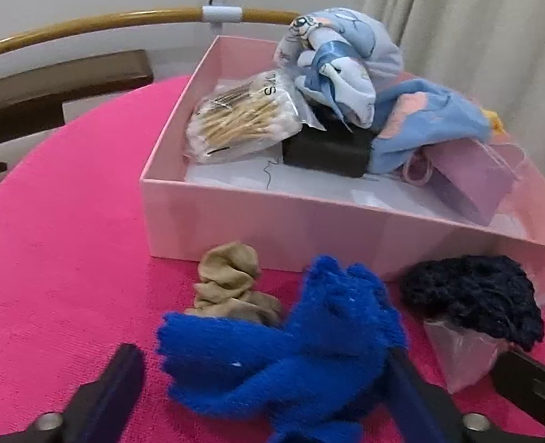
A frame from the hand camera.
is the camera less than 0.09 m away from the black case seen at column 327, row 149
Nope
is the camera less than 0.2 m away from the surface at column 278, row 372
Yep
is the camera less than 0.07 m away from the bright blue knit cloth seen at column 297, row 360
Nope
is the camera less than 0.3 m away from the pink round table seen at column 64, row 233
Yep
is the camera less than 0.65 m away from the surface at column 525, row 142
Nope
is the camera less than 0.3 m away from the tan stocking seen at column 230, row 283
Yep
